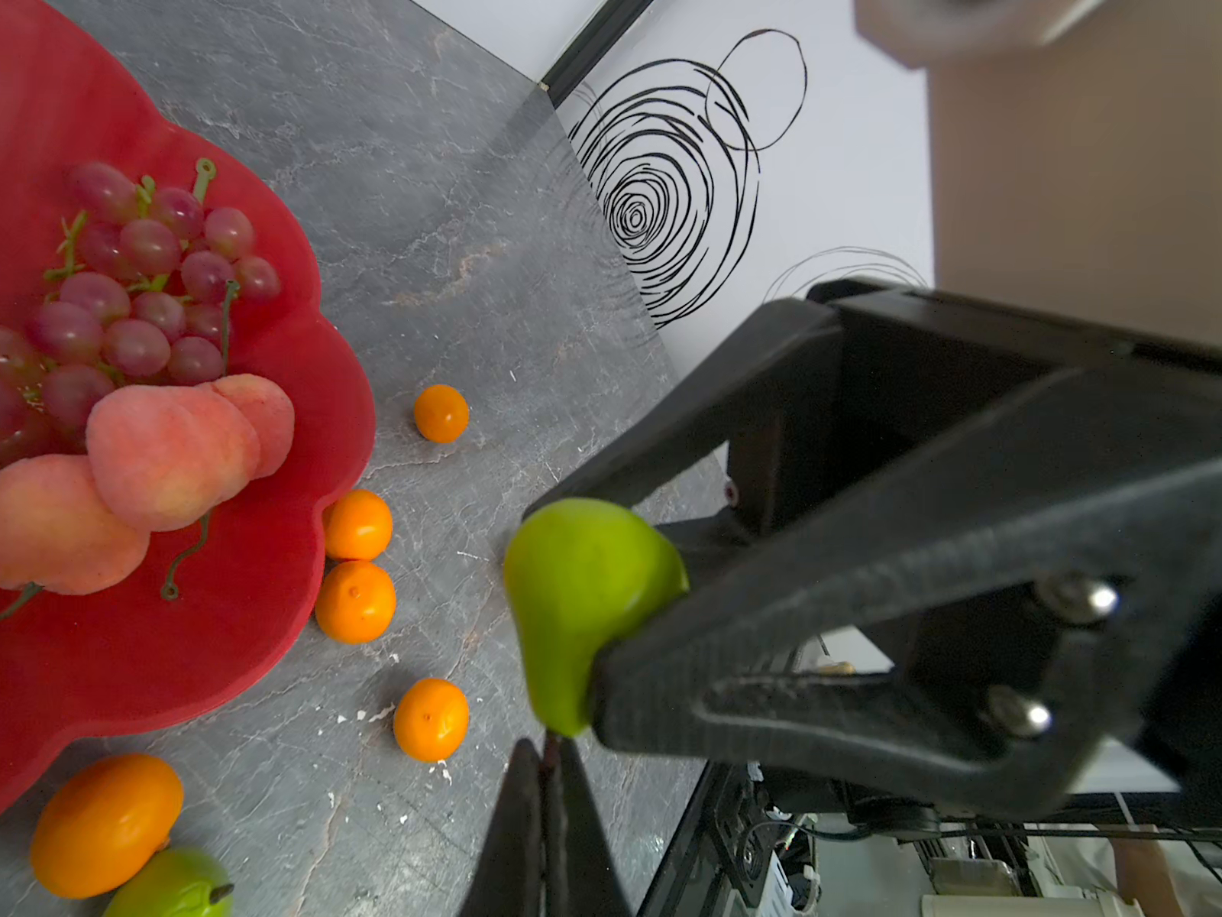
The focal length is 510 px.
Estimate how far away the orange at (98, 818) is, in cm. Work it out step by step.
Real size ≈ 3.0 cm
Endpoints: (65, 784), (143, 864)
Apparent size = √((143 - 65)² + (864 - 784)²) = 112 px
Depth = focal length · real size / apparent size = 510 · 3.0 / 112 = 13.7 cm
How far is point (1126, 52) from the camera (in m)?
0.065
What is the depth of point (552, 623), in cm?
7.6
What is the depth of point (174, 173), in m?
0.212
